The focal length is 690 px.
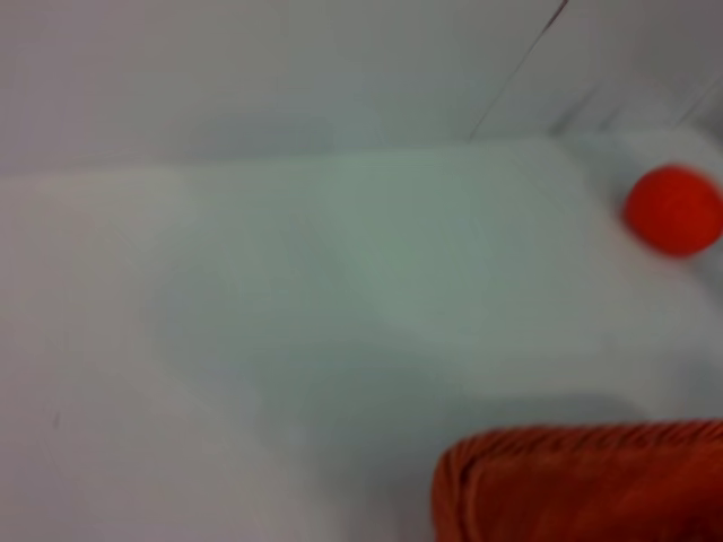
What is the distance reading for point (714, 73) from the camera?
24.31 inches

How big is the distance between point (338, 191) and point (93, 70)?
17.4 cm

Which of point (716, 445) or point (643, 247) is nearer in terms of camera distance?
point (716, 445)

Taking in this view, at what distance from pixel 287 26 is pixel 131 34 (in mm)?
84

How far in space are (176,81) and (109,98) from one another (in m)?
0.04

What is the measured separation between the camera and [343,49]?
0.41 meters

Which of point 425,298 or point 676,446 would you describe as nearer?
point 676,446

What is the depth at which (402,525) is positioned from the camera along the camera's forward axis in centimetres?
33.0

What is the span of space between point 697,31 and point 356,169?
30.6cm

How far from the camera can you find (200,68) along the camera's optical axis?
0.38m

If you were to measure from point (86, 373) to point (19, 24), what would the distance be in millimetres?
163

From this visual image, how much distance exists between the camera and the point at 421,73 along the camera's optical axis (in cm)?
45.6

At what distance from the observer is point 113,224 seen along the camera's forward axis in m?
0.39

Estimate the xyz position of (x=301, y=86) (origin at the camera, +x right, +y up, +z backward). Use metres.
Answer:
(-0.032, 0.114, -0.419)

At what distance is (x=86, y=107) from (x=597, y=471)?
1.010ft

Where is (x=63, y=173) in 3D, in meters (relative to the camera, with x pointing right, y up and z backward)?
(-0.166, 0.058, -0.397)

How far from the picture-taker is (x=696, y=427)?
314mm

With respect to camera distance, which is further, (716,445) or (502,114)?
(502,114)

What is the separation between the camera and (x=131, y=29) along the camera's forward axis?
0.34m

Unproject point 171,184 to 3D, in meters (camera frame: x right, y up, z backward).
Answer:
(-0.112, 0.055, -0.423)

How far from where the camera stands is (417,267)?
44.0cm
